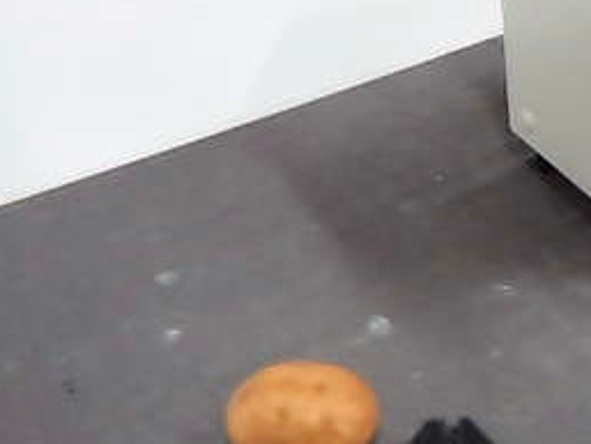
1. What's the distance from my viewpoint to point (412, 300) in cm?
About 74.1 centimetres.
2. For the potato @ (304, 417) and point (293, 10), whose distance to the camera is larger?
point (293, 10)
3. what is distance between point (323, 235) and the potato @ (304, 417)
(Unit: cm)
I'd say 24.8 centimetres.
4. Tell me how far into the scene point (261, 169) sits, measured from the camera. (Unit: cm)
Roughly 92.8 centimetres.
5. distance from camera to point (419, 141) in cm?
91.6 centimetres from the camera.
